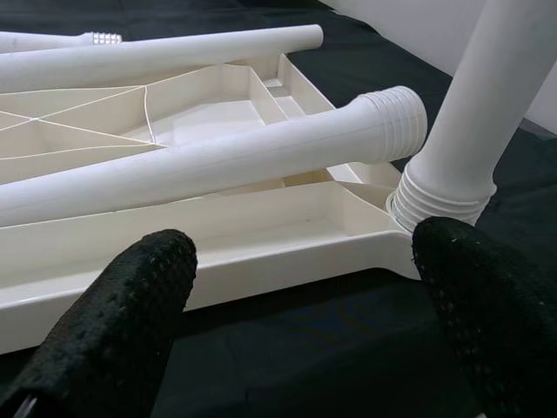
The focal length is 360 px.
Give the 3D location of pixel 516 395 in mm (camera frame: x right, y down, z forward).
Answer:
(41, 32, 61)

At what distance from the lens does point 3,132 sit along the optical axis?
0.822ft

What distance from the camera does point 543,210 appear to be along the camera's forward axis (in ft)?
0.960

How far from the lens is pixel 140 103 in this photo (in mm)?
326

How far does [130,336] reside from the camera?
6.4cm

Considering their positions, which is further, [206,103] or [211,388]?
[206,103]

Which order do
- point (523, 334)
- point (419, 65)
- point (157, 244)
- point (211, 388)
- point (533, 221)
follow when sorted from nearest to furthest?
point (523, 334)
point (157, 244)
point (211, 388)
point (533, 221)
point (419, 65)

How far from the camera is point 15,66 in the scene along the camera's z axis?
288mm

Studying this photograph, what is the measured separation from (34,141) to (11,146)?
0.016m

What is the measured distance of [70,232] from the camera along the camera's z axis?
0.199m

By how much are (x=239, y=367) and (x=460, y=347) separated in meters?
0.130

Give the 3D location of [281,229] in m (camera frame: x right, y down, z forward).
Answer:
(0.001, 0.013, 0.243)

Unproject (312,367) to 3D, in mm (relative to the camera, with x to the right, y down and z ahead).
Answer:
(16, 82, 184)

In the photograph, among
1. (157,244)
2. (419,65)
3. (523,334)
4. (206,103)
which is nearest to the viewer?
(523,334)

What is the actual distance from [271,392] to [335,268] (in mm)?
77

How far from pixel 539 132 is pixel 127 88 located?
441 millimetres

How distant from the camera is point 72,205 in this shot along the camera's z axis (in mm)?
195

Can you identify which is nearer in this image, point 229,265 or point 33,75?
point 229,265

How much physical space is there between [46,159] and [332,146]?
181 millimetres

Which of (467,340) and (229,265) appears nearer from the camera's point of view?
(467,340)

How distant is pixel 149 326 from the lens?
0.070 meters

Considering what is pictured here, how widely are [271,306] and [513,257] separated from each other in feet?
0.495

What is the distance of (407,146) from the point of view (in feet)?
0.726
